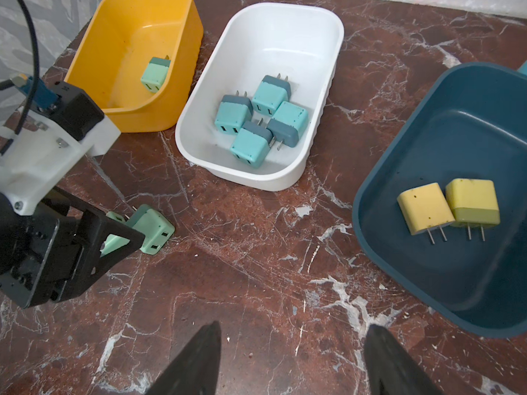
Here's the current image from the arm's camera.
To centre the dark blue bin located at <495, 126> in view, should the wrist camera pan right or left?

right

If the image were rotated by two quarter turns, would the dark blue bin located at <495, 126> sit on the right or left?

left

